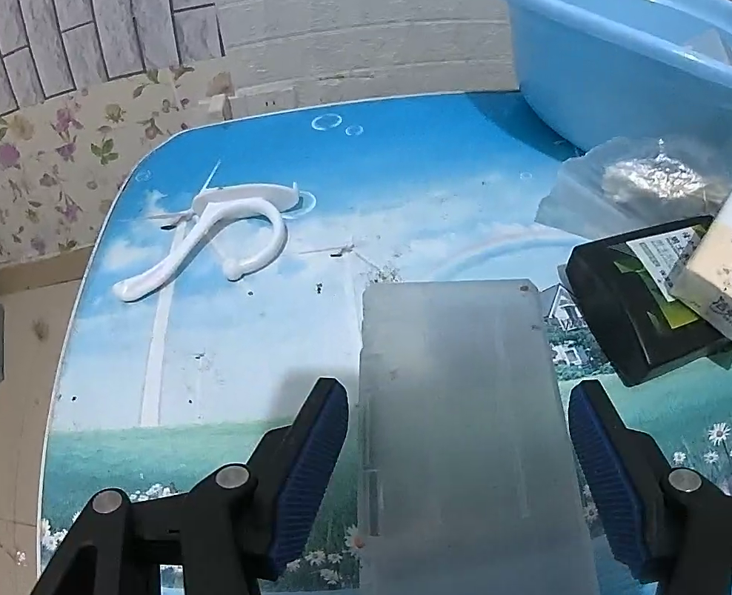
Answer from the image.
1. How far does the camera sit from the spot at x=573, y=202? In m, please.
About 0.187 metres
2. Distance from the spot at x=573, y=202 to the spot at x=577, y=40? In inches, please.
About 3.1 inches
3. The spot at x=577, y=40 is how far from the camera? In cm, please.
About 16.7 centimetres
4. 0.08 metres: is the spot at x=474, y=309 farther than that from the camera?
Yep
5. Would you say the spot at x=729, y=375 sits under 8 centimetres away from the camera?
Nope
